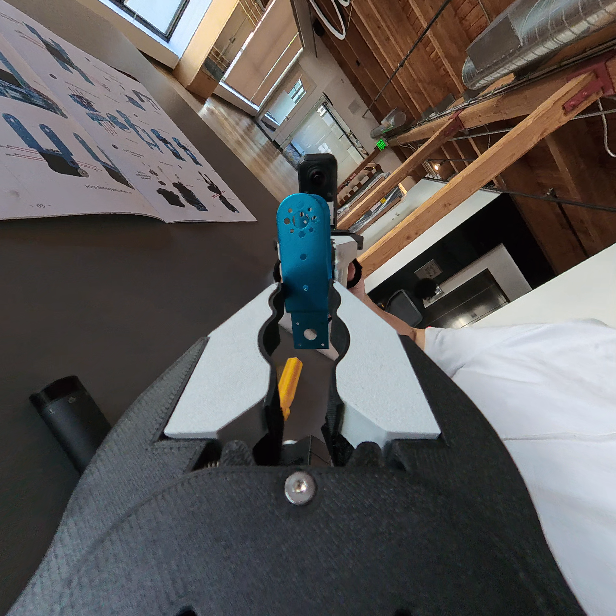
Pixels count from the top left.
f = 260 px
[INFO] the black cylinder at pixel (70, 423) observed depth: 10.6 cm
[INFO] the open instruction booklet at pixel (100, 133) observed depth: 25.7 cm
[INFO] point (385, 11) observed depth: 407.9 cm
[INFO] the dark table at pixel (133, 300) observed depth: 17.7 cm
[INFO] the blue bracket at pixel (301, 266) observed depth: 13.6 cm
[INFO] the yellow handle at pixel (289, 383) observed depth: 22.4 cm
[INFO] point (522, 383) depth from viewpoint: 32.2 cm
